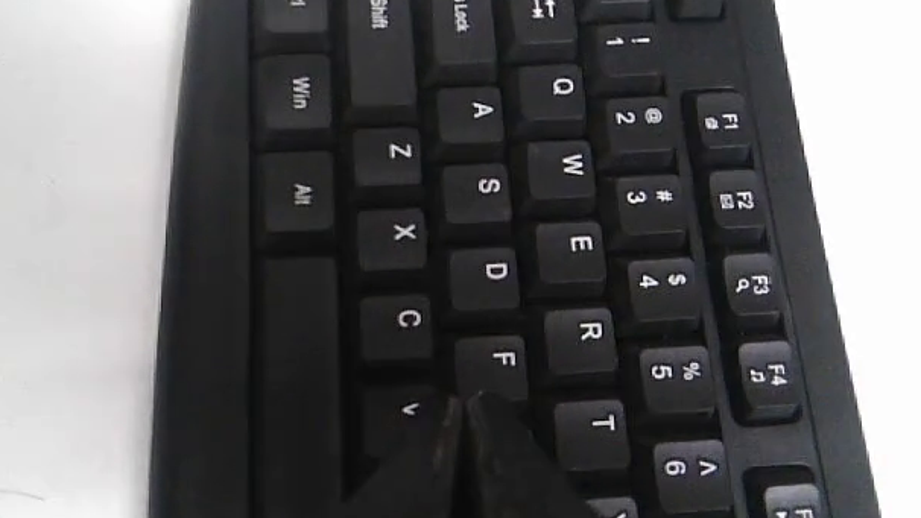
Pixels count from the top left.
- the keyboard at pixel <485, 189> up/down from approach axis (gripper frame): up by 3.5 centimeters
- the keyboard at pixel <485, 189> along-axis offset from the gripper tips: 5.7 centimeters
